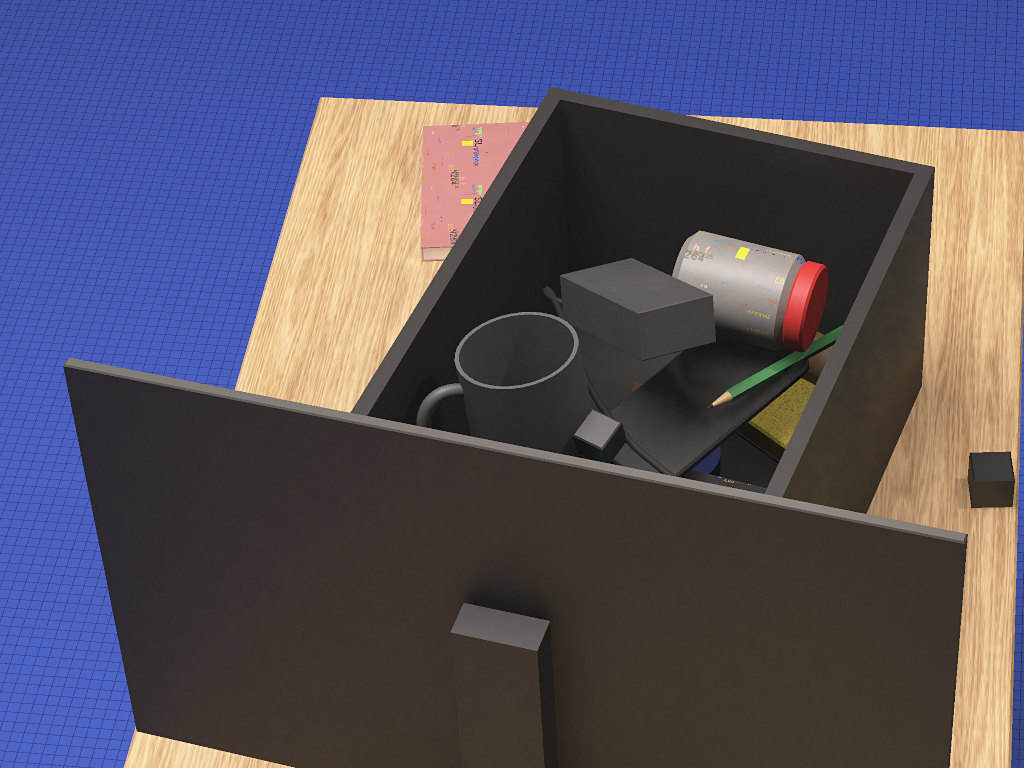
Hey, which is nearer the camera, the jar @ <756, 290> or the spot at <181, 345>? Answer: The nearer to the camera, of the jar @ <756, 290> and the spot at <181, 345>, is the jar @ <756, 290>.
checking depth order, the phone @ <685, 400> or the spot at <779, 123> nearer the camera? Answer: Between the phone @ <685, 400> and the spot at <779, 123>, the lens is nearest to the phone @ <685, 400>.
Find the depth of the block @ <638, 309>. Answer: Measured from the camera, the block @ <638, 309> is 2.15 m away.
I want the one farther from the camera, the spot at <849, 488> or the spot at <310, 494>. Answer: In this photo, of the spot at <849, 488> and the spot at <310, 494>, the more distant one is the spot at <849, 488>.
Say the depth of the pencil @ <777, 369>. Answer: The pencil @ <777, 369> sits 2.24 m from the camera.
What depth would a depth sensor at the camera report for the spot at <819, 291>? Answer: The spot at <819, 291> has a depth from the camera of 2.24 m.
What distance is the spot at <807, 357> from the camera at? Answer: In camera coordinates, the spot at <807, 357> has a depth of 2.25 m.
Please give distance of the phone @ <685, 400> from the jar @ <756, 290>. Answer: The distance from the phone @ <685, 400> to the jar @ <756, 290> is 0.10 m.
